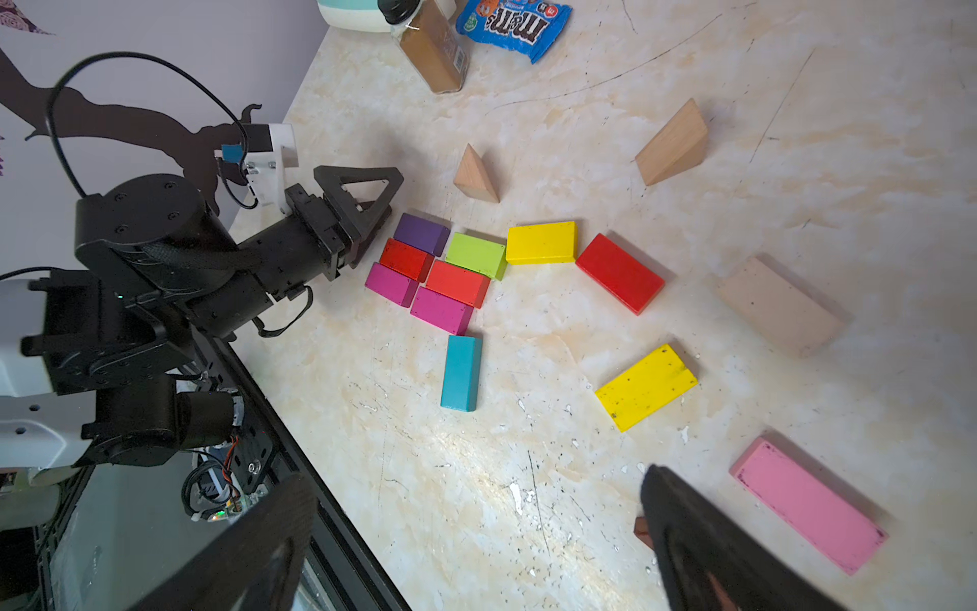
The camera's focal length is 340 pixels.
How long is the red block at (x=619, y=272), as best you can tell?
6.1 centimeters
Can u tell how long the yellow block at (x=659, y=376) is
6.0 centimeters
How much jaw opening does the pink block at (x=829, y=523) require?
2.8 centimeters
